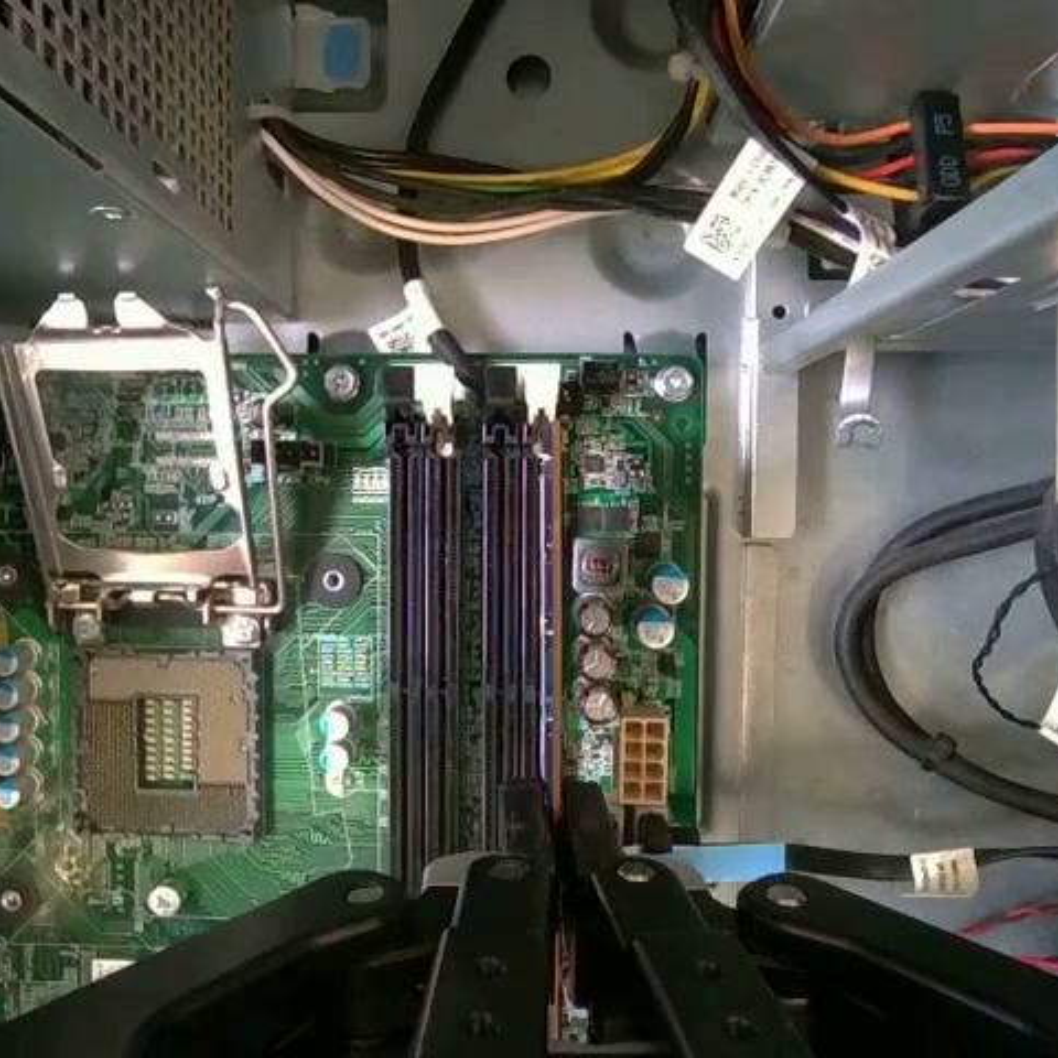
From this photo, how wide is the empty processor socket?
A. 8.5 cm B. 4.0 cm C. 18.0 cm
B
